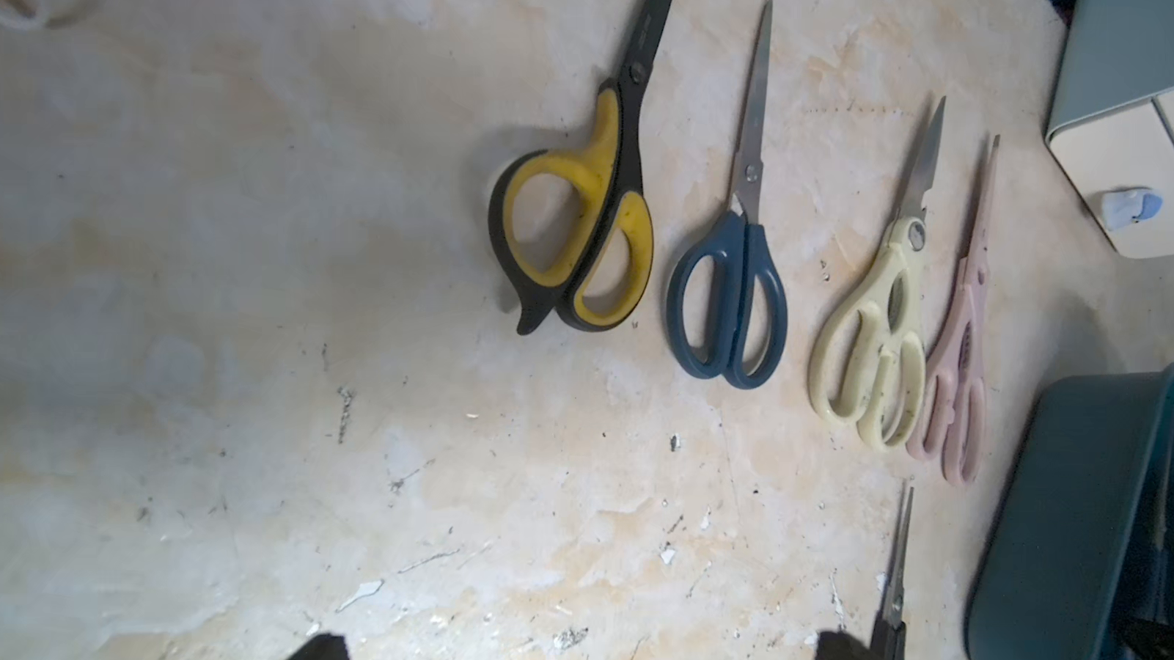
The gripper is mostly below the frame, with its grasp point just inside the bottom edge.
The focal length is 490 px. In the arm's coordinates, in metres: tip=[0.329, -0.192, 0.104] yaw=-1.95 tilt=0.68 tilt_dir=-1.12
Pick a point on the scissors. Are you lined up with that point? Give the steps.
Scissors: pixel (601, 169)
Where the gripper would land if it went straight down: (469, 535)
Gap right in the picture ~ 0.043 m
Gap up in the picture ~ 0.124 m
Picture right, in the arm's axes = (cos(yaw), sin(yaw)) = (cos(-1.95), sin(-1.95)) = (-0.370, -0.929)
Picture up, in the arm's axes = (-sin(yaw), cos(yaw)) = (0.929, -0.370)
Move = gap right * picture right + gap up * picture up = 0.043 * (-0.370, -0.929) + 0.124 * (0.929, -0.370) = (0.099, -0.086) m
Target = tip + move = (0.329, -0.192) + (0.099, -0.086) = (0.428, -0.278) m
Length of the move = sqrt(0.099**2 + (-0.086)**2) = 0.131 m
Lined up (within 0.02 m)? 0.131 >= 0.02, so no
